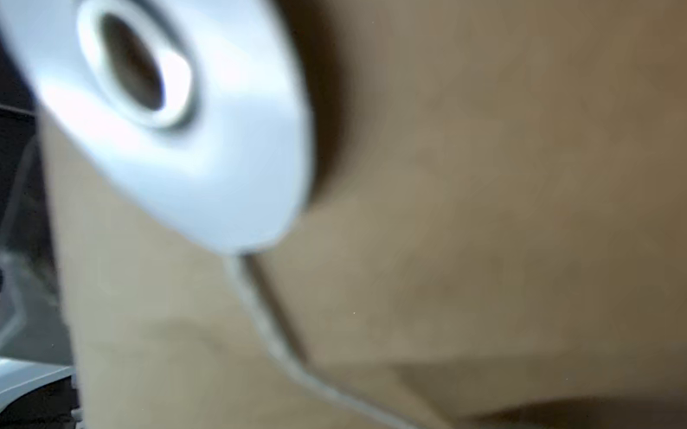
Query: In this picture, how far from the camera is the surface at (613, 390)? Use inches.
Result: Approximately 2.9 inches.
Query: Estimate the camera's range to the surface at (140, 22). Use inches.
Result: About 1.9 inches from the camera.
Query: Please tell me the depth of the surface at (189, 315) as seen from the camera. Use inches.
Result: The depth is 2.9 inches.
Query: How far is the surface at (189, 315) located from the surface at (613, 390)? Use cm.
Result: Approximately 5.3 centimeters.
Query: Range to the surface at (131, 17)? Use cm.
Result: That's 4.8 centimeters.
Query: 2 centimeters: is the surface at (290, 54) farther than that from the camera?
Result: yes
